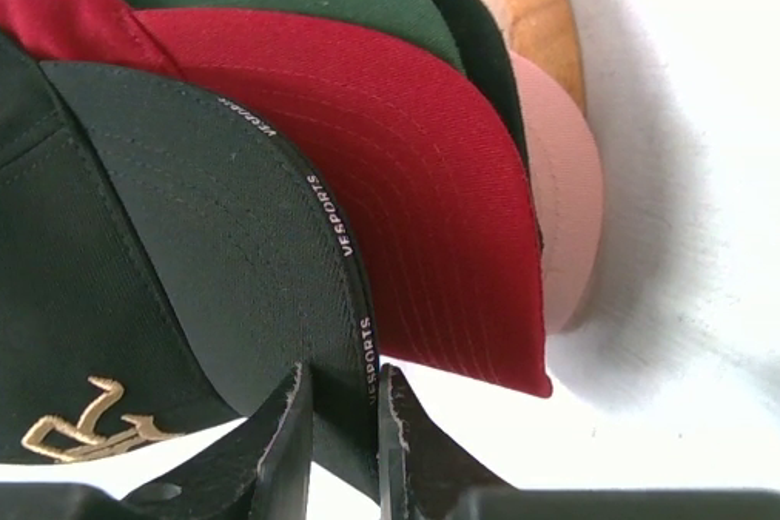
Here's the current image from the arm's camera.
can u tell if the gold emblem located at x=87, y=431 is left or right of gripper Hmm, left.
Would a 4 centimeters advance of the TCP along its approach vector fall short of the pink brim located at x=568, y=196? Write 1 for yes and 0 for no. 1
aim check on the pink brim located at x=568, y=196, tolerance 5 centimeters
Write 1 for yes and 0 for no. 0
Which way is the red hat located at x=406, y=165, left or right of the gripper jaws? Hmm, right.
Along the approach vector, what's the offset from the TCP to the red hat located at x=406, y=165? A rough figure will do. Looks like 4 centimeters.
